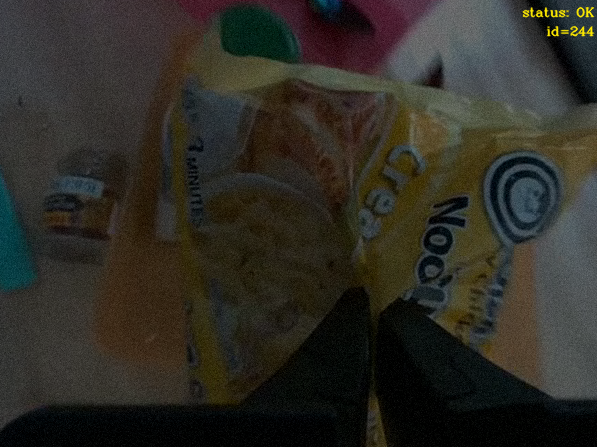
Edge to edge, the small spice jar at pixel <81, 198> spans 1.4 inches.
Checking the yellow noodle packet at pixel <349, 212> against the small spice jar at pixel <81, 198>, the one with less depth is the yellow noodle packet.
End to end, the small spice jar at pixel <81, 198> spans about 2.5 inches.
